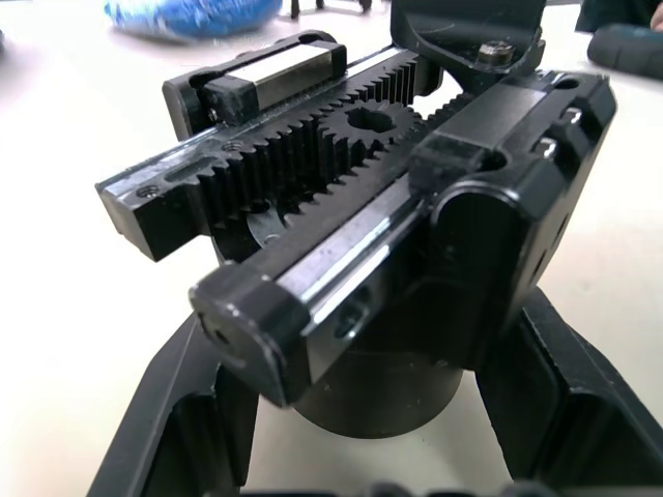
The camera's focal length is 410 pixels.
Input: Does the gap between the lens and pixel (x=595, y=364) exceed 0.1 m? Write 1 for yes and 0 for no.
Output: 0
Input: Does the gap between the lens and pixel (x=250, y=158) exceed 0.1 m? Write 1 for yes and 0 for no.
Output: 0
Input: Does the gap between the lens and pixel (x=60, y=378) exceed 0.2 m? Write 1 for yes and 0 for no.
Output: 0
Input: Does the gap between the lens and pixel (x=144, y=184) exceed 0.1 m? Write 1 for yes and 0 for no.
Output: 0
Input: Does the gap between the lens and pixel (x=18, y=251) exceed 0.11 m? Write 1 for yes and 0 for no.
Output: 1
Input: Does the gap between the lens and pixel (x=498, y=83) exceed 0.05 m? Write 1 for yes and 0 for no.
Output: 1
